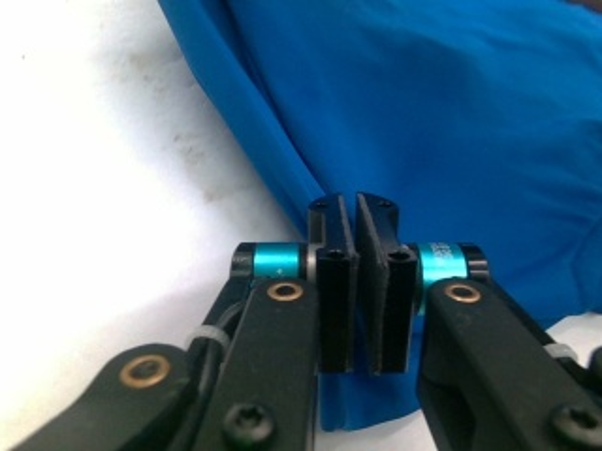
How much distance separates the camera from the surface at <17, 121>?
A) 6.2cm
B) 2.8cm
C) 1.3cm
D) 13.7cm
D)
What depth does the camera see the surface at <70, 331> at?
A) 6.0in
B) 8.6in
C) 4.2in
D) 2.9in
C)
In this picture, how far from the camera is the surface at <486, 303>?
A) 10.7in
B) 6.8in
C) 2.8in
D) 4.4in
C)
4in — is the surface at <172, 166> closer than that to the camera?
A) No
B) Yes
A)
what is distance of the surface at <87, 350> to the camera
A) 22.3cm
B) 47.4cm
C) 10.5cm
C)
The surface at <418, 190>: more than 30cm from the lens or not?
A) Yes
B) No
B)
